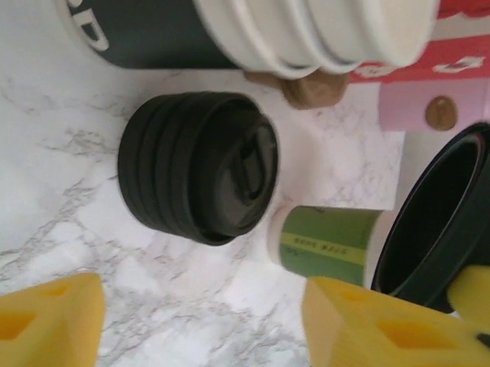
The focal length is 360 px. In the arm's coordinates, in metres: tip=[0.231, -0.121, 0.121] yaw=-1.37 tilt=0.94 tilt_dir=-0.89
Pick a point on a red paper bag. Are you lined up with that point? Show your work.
Red paper bag: at (460, 52)
Spot straight below the gripper: (19, 223)
Gap right in the picture: about 0.303 m
Gap up in the picture: about 0.111 m
Picture right, in the arm's axes = (cos(yaw), sin(yaw)) = (cos(-1.37), sin(-1.37)) = (0.199, -0.980)
Picture up, in the arm's axes = (-sin(yaw), cos(yaw)) = (0.980, 0.199)
Move = gap right * picture right + gap up * picture up = 0.303 * (0.199, -0.980) + 0.111 * (0.980, 0.199) = (0.169, -0.275) m
New position = tip + move = (0.231, -0.121) + (0.169, -0.275) = (0.400, -0.396) m
Distance to move = sqrt(0.169^2 + (-0.275)^2) = 0.323 m
Lined up (within 0.02 m)? 0.323 >= 0.02, so no
